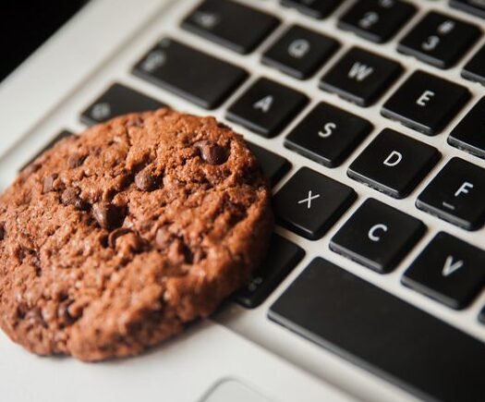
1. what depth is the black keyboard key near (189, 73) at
Around 34.8 cm
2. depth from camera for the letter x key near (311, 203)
Around 30.6 cm
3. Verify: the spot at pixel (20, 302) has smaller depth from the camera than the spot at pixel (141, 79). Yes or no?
Yes
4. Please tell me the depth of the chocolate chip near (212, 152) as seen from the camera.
Around 30.5 cm
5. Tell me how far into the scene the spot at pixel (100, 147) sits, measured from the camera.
Around 31.8 cm
